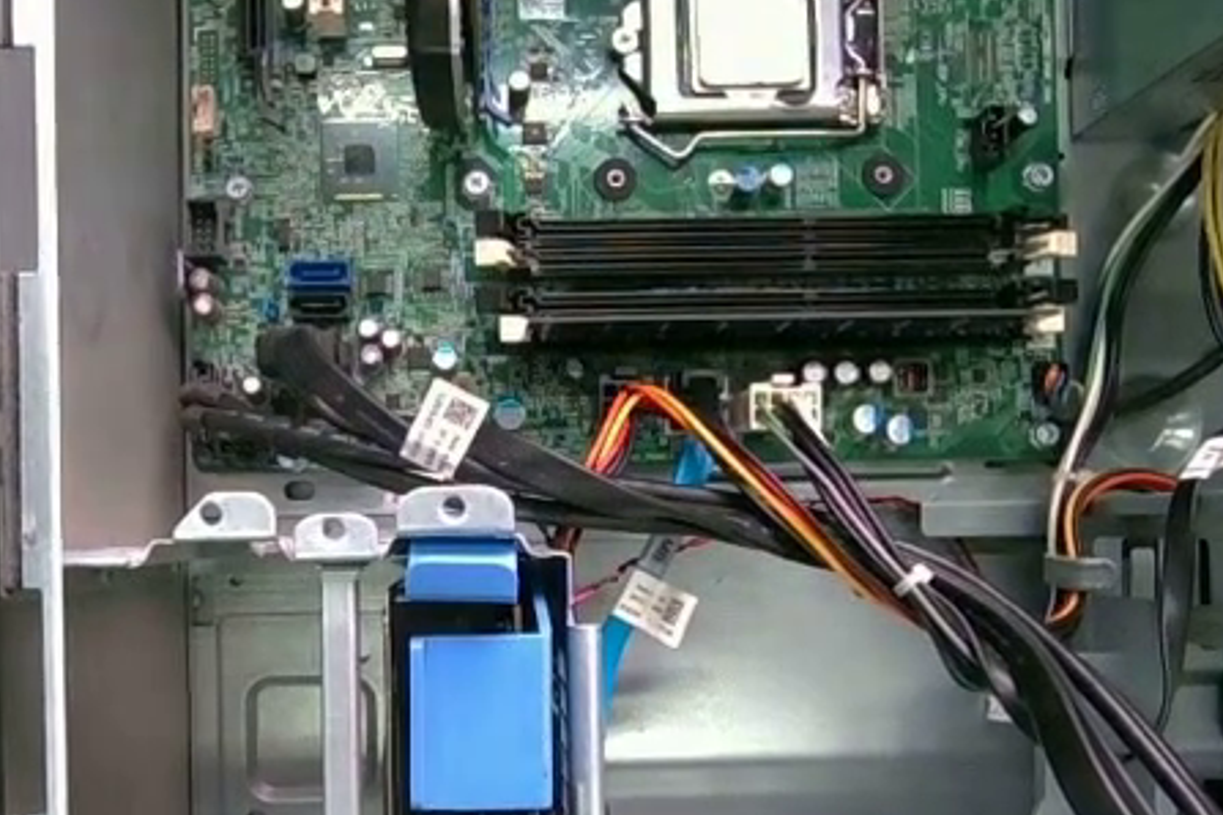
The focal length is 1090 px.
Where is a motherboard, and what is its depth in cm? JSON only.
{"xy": [559, 132], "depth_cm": 30.1}
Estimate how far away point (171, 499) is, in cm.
28.7
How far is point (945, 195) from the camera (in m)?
0.302
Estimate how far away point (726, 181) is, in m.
0.302
